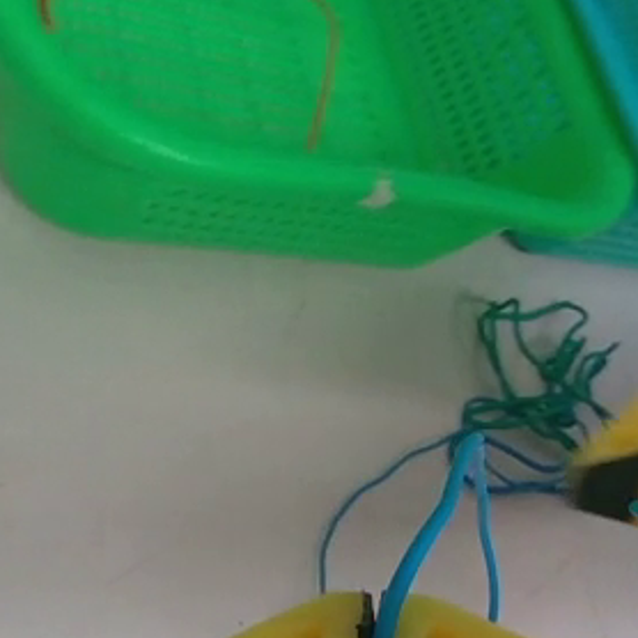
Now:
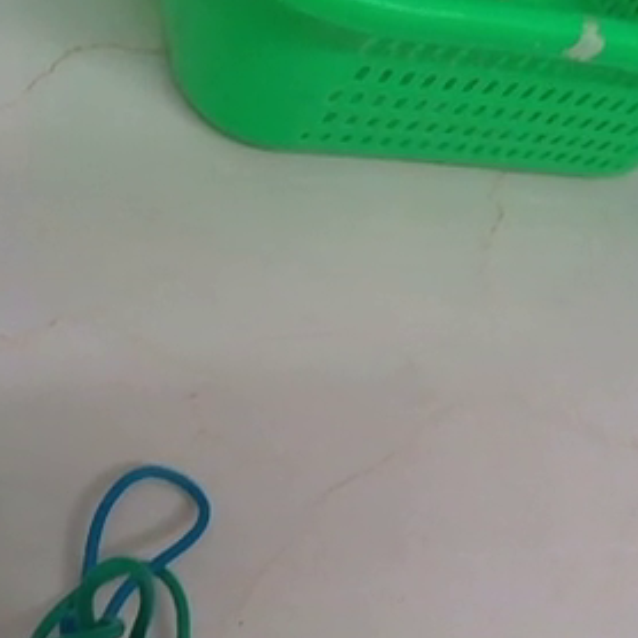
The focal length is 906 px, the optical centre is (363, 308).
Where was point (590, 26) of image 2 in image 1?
[384, 181]
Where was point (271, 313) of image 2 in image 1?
[78, 402]
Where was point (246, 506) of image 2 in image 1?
[41, 592]
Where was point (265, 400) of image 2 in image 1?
[66, 489]
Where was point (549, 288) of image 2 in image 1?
[342, 374]
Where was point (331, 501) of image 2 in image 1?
[122, 585]
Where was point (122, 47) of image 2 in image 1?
out of view
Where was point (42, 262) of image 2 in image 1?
out of view
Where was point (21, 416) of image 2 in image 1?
out of view
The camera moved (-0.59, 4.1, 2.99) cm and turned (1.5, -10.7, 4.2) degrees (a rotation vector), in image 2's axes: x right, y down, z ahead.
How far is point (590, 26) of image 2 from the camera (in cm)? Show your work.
Same point in image 1: (384, 181)
Lens distortion: small
Corrected for the turn = (384, 181) rotated by (-1.5, 10.7, -4.2) degrees = (547, 195)
Parallax in y = 195 − 26 = 169 px
Pixels from centre = 195 − 308 = -113 px
Depth = (focal length × move down − pixels from centre × move ahead) ÷ parallax = (906 × 4.1 − (-113) × 2.99) ÷ 169 = (3714.6 − (-337.87)) ÷ 169 = 4052.47 ÷ 169 = 24.0 cm
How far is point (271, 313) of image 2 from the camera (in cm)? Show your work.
Same point in image 1: (78, 402)
Lens distortion: small
Corrected for the turn = (78, 402) rotated by (-1.5, 10.7, -4.2) degrees = (263, 436)
Parallax in y = 436 − 313 = 123 px
Pixels from centre = 436 − 308 = 128 px
Depth = (focal length × move down − pixels from centre × move ahead) ÷ parallax = (906 × 4.1 − 128 × 2.99) ÷ 123 = (3714.6 − 382.72) ÷ 123 = 3331.88 ÷ 123 = 27.1 cm
